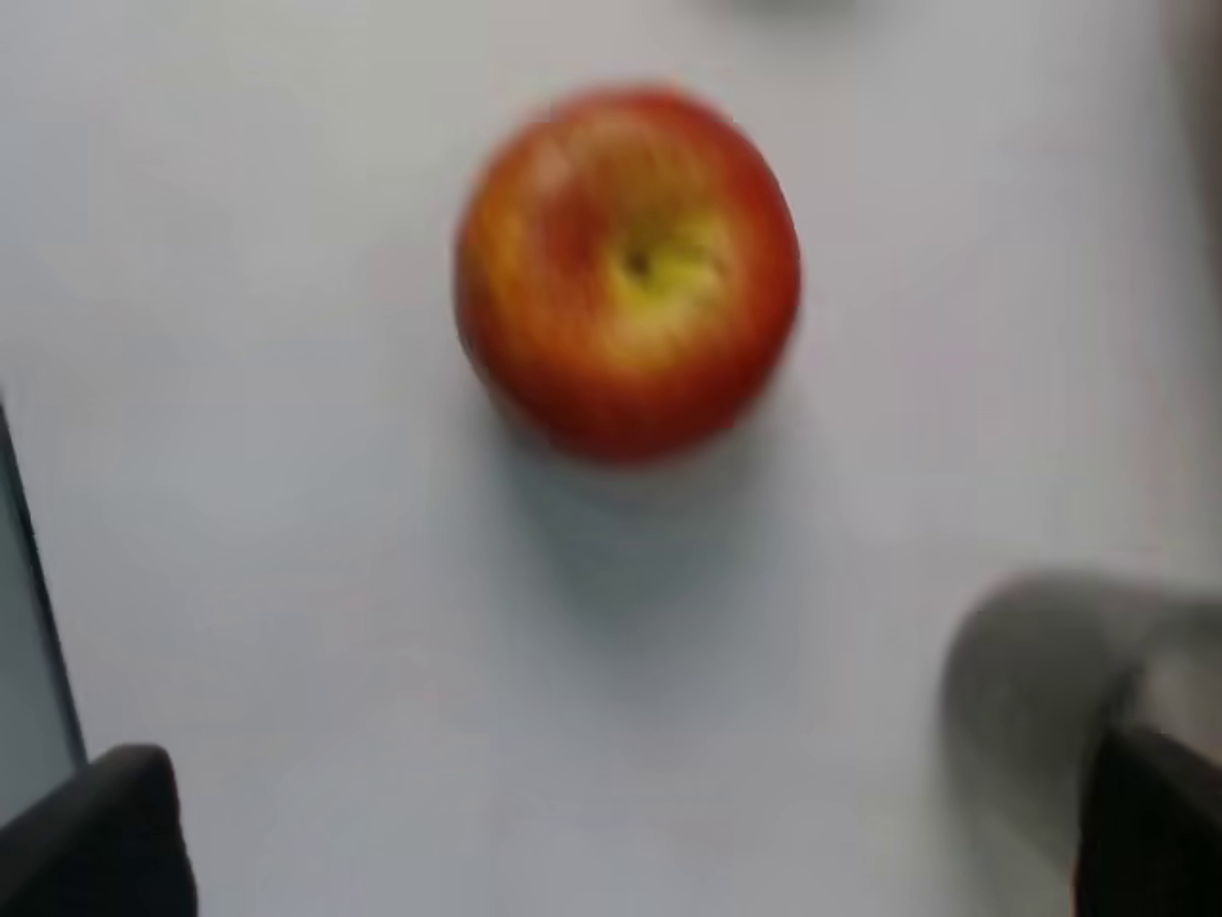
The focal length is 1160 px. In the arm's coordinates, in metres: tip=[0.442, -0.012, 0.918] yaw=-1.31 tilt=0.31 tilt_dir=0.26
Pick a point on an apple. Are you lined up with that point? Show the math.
Apple: at (629, 268)
Spot straight below the gripper: (600, 510)
Offset right in the image ≈ 0.005 m
Offset up in the image ≈ 0.060 m
Image right, in the arm's axes = (cos(yaw), sin(yaw)) = (cos(-1.31), sin(-1.31)) = (0.258, -0.966)
Image up, in the arm's axes = (-sin(yaw), cos(yaw)) = (0.966, 0.258)
Move = offset right · image right + offset up · image up = 0.005 · (0.258, -0.966) + 0.060 · (0.966, 0.258) = (0.059, 0.011) m
New position = tip + move = (0.442, -0.012) + (0.059, 0.011) = (0.501, -0.001) m
Length of the move = √(0.059² + 0.011²) = 0.060 m
Lined up (within 0.02 m)? 0.060 ≥ 0.02, so no
